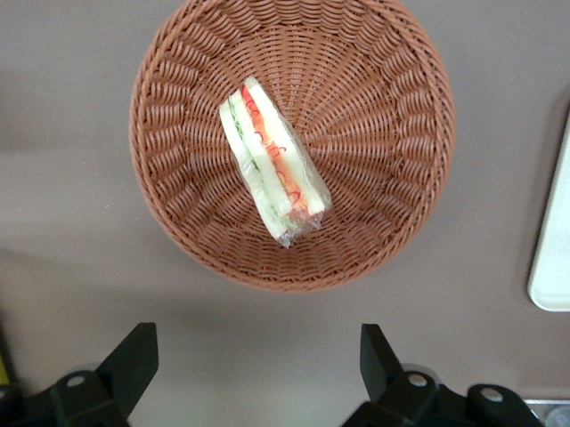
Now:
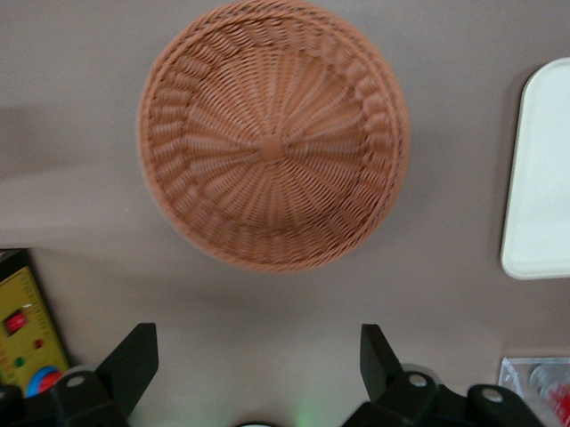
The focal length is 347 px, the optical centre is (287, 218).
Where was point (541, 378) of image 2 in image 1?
[559, 424]
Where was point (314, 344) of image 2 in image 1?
[312, 375]
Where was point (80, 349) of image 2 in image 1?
[31, 371]
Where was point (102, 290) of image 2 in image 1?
[66, 301]
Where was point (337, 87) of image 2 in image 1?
[370, 81]
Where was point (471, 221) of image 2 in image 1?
[500, 245]
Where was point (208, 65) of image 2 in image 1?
[223, 40]
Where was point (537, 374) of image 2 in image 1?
[554, 418]
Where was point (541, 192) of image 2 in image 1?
out of view
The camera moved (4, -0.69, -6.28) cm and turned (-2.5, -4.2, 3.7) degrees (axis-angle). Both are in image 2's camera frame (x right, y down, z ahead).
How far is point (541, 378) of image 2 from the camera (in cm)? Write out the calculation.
In image 1: (559, 424)
Lens distortion: small
Without the rotation = (559, 424) rotated by (2.5, 4.2, -3.7) degrees = (608, 397)
Shift in x = 608 - 541 = 67 px
Pixels from centre = 608 - 287 = 321 px
Depth = (focal length × move right - pixels from centre × move ahead) / shift = (347 × 4 - 321 × (-6.28)) / 67 = (1388 - (-2015.88)) / 67 = 3403.88 / 67 = 50.8 cm
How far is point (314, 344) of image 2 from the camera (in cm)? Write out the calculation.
In image 1: (312, 375)
Lens distortion: small
Without the rotation = (312, 375) rotated by (2.5, 4.2, -3.7) degrees = (347, 356)
Shift in x = 347 - 314 = 33 px
Pixels from centre = 347 - 287 = 60 px
Depth = (focal length × move right - pixels from centre × move ahead) / shift = (347 × 4 - 60 × (-6.28)) / 33 = (1388 - (-376.8)) / 33 = 1764.8 / 33 = 53.5 cm
